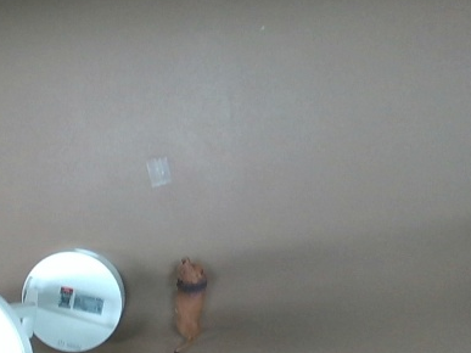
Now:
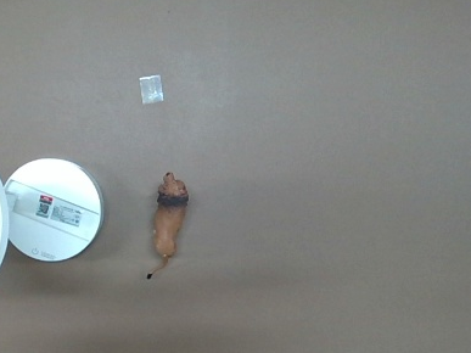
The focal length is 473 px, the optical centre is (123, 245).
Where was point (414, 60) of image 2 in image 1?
[420, 116]
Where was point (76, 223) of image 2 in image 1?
[98, 311]
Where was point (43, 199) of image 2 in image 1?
[63, 290]
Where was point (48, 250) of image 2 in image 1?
[73, 340]
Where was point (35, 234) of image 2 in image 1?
[60, 326]
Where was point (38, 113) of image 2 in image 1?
[51, 206]
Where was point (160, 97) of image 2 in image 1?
[168, 179]
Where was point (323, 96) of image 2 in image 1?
[331, 161]
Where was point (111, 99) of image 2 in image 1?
[120, 185]
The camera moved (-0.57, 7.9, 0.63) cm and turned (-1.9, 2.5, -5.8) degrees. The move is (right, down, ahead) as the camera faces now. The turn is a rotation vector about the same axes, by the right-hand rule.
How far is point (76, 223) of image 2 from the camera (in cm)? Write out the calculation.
Match in image 1: (98, 311)
Lens distortion: small
Without the rotation = (98, 311) rotated by (1.9, -2.5, 5.8) degrees = (72, 291)
Parallax in y = 291 - 223 = 68 px
Pixels from centre = 291 - 245 = 46 px
Depth = (focal length * move down - pixels from centre * move ahead) / parallax = (473 * 7.9 - 46 * 0.63) / 68 = (3736.7 - 28.98) / 68 = 3707.72 / 68 = 54.5 cm
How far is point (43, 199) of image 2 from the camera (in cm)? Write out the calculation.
Match in image 1: (63, 290)
Lens distortion: small
Without the rotation = (63, 290) rotated by (1.9, -2.5, 5.8) degrees = (39, 267)
Parallax in y = 267 - 199 = 68 px
Pixels from centre = 267 - 245 = 22 px
Depth = (focal length * move down - pixels from centre * move ahead) / parallax = (473 * 7.9 - 22 * 0.63) / 68 = (3736.7 - 13.86) / 68 = 3722.84 / 68 = 54.7 cm
